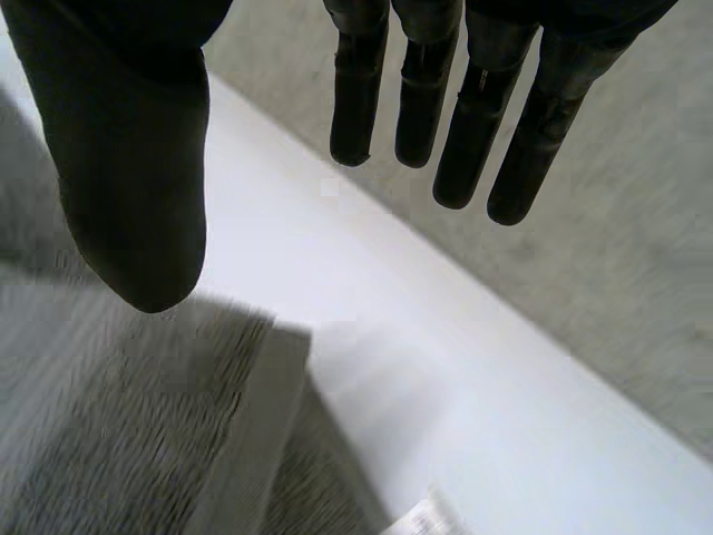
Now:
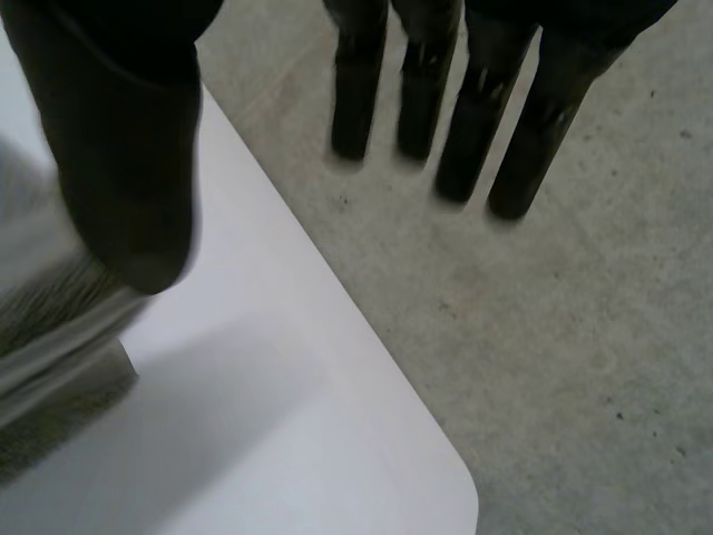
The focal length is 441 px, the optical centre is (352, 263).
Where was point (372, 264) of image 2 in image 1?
[583, 308]
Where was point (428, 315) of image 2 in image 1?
[677, 352]
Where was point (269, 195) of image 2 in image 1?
[443, 263]
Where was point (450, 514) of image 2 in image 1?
out of view
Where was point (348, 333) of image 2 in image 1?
[591, 396]
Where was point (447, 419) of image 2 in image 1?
out of view
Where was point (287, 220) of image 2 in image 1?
[470, 283]
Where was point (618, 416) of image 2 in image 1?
out of view
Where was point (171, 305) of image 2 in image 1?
[442, 419]
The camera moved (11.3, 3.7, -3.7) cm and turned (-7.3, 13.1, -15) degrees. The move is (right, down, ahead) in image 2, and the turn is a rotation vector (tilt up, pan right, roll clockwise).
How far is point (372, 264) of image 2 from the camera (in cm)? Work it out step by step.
Same point in image 1: (583, 308)
Lens distortion: small
With the camera's turn undone = (583, 308) rotated by (7.3, -13.1, 15) degrees = (455, 291)
Disparity in x = 455 - 372 = 83 px
Pixels from centre = 455 - 352 = 103 px
Depth = (focal length * move right - pixels from centre * move ahead) / disparity = (441 * 11.3 - 103 * (-3.7)) / 83 = (4983.3 - (-381.1)) / 83 = 5364.4 / 83 = 64.6 cm
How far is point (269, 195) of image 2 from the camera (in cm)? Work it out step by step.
Same point in image 1: (443, 263)
Lens distortion: small
With the camera's turn undone = (443, 263) rotated by (7.3, -13.1, 15) degrees = (346, 218)
Disparity in x = 346 - 269 = 77 px
Pixels from centre = 346 - 352 = -6 px
Depth = (focal length * move right - pixels from centre * move ahead) / disparity = (441 * 11.3 - (-6) * (-3.7)) / 77 = (4983.3 - 22.2) / 77 = 4961.1 / 77 = 64.4 cm
